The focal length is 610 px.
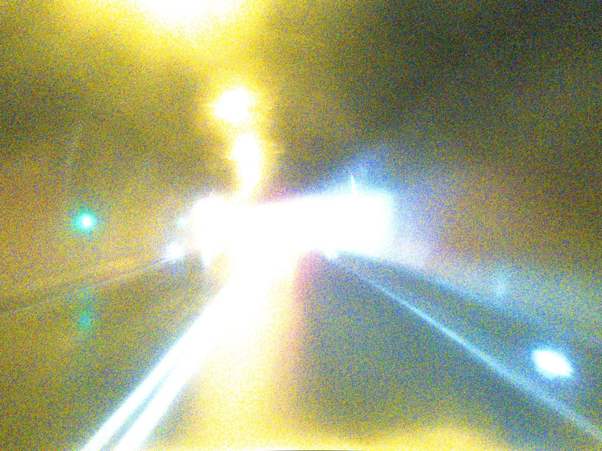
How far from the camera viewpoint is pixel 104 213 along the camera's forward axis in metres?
21.4

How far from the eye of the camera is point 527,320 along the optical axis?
9.24 meters

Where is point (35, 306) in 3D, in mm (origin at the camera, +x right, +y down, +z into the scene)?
(-4909, 1430, 11343)

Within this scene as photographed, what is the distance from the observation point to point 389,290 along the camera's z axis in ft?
46.9

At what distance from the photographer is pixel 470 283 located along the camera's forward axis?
41.9 feet

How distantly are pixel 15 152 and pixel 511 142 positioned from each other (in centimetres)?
1086

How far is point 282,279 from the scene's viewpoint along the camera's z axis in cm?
3104

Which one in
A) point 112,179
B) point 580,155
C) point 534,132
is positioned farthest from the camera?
point 112,179

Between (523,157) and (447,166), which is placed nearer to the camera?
(523,157)

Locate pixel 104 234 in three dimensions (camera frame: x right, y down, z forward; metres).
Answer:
(-6.82, 0.30, 21.21)

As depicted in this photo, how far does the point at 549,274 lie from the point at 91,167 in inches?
601

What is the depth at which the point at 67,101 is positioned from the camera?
1579 cm

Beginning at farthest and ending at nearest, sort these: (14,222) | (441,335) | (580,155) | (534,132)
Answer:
(14,222), (534,132), (441,335), (580,155)

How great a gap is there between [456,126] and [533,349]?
7463 mm

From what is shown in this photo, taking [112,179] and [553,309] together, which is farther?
[112,179]

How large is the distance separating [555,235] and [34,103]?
1185 cm

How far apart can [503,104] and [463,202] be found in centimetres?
335

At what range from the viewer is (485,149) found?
12.0 meters

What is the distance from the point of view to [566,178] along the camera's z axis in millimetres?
8851

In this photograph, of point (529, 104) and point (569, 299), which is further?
point (529, 104)

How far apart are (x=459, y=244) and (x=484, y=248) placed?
150cm

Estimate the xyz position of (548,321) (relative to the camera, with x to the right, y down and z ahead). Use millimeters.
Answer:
(3604, 1330, 8786)

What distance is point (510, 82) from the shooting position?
33.8 feet
